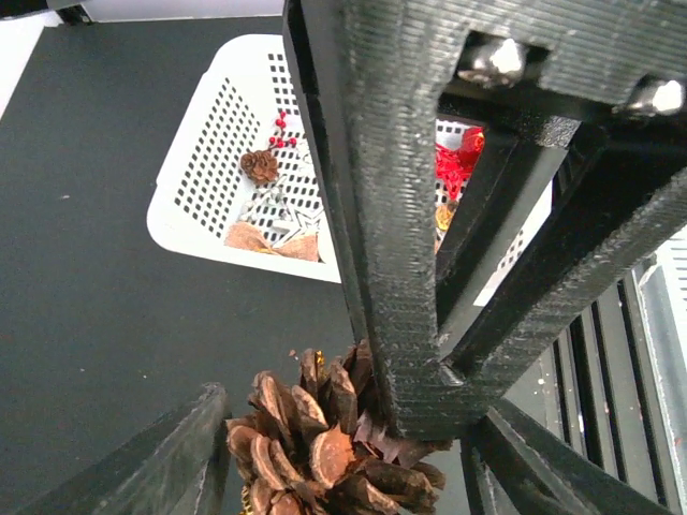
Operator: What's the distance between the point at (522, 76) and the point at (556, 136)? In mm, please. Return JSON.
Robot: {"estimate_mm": 49}
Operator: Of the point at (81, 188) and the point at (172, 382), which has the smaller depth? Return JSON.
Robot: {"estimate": "point at (172, 382)"}
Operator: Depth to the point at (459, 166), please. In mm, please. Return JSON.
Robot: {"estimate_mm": 480}
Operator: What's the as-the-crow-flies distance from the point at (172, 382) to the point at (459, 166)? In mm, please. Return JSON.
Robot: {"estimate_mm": 388}
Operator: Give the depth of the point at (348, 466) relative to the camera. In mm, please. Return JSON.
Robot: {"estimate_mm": 73}
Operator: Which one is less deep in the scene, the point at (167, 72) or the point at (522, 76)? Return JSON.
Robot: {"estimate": "point at (522, 76)"}
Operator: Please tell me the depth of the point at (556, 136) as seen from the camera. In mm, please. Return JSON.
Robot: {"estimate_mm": 88}
